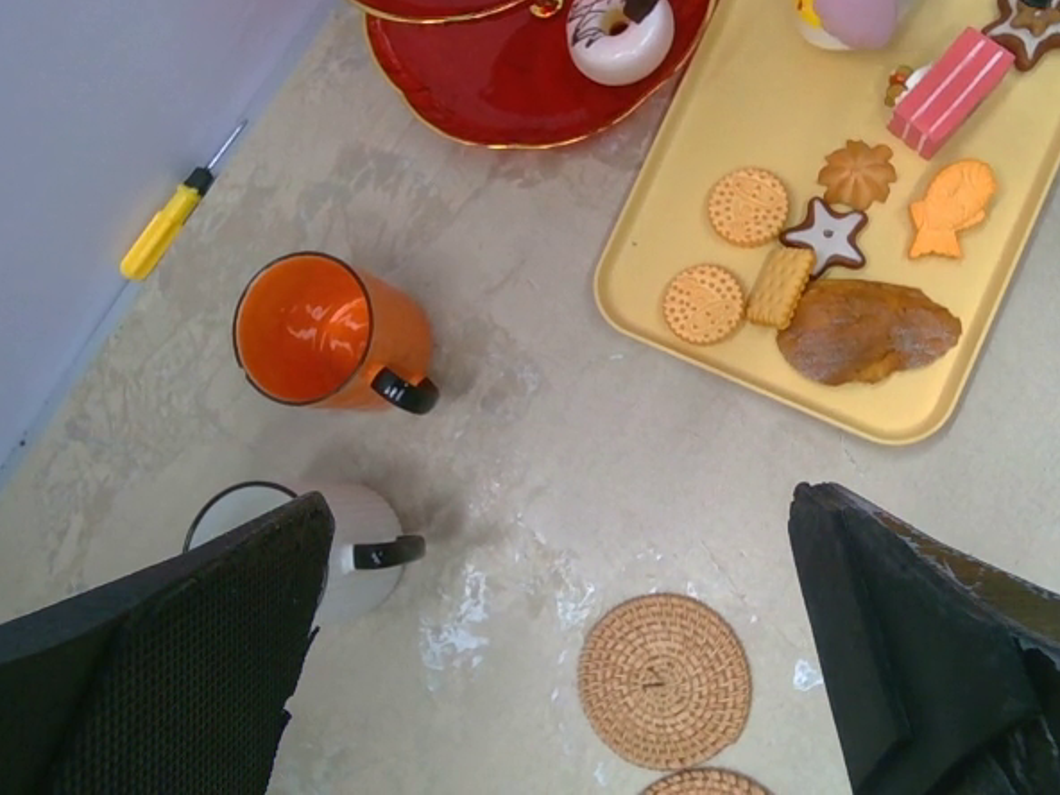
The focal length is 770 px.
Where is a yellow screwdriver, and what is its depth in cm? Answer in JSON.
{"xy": [167, 222], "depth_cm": 55.8}
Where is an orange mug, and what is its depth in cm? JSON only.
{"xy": [330, 330], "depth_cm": 49.0}
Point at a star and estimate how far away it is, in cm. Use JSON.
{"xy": [826, 231], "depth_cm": 45.0}
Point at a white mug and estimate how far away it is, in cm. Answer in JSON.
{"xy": [371, 548], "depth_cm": 40.3}
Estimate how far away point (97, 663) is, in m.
0.078
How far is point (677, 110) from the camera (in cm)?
48.1
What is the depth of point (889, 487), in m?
0.435
